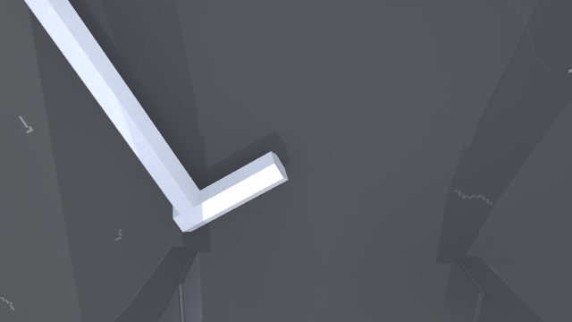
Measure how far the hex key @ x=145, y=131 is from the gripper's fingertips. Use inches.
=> Around 2.5 in to the hex key @ x=145, y=131.
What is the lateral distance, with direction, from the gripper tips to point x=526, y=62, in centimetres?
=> Best guess: 5.2 cm right.
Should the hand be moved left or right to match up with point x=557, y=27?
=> For point x=557, y=27, it's right.
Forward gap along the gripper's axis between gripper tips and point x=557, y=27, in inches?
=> 0.5 in along the approach axis.
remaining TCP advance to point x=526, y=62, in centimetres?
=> Something like 1.3 cm.
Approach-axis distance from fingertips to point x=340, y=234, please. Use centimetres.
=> 1.4 cm in the pointing direction.
